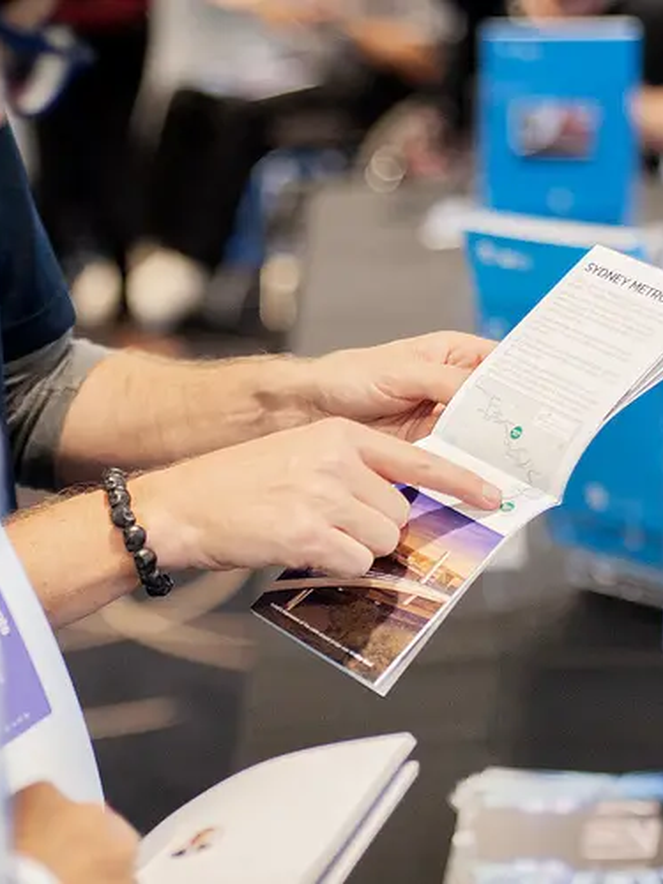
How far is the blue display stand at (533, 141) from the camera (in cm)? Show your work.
Endpoints: (563, 20), (563, 219)
Physical span ~ 30.4 cm
Apparent span = 219 - 20 = 199 px
Focal length ~ 1390 px
Distance from the camera = focal length * physical span / apparent span = 1390 * 30.4 / 199 = 212.3 cm
